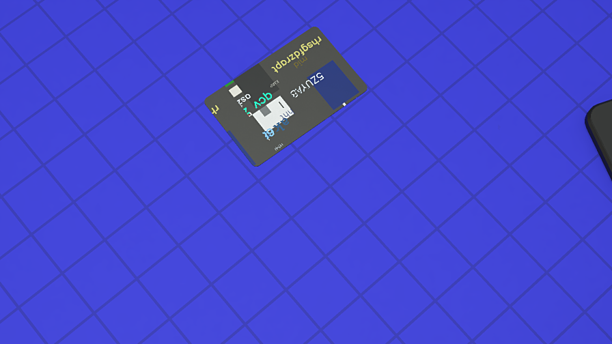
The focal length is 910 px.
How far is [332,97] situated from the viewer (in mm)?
549

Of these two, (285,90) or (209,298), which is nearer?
(209,298)

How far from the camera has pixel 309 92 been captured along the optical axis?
550 millimetres

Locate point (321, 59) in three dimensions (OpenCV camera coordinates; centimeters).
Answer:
(0.9, -6.9, 55.7)

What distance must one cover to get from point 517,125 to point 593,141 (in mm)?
46

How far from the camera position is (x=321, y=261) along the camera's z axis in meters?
0.517

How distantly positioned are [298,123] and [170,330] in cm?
14.2

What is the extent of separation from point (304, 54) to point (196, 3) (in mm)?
76

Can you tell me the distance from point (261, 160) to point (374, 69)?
91 millimetres

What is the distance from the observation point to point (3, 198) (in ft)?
1.724

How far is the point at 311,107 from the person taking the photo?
0.547 metres

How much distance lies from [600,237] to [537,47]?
0.124 metres

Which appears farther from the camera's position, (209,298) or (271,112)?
(271,112)

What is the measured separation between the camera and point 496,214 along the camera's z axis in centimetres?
52.8

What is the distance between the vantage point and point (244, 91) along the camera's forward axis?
1.802 feet

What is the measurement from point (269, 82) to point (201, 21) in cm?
5.9

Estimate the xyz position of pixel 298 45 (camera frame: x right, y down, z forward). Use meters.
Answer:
(-0.005, -0.078, 0.560)

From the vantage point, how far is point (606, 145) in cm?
53.5

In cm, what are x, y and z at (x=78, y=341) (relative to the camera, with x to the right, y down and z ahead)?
(-12.5, 9.3, 50.0)

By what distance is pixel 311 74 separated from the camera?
1.817ft
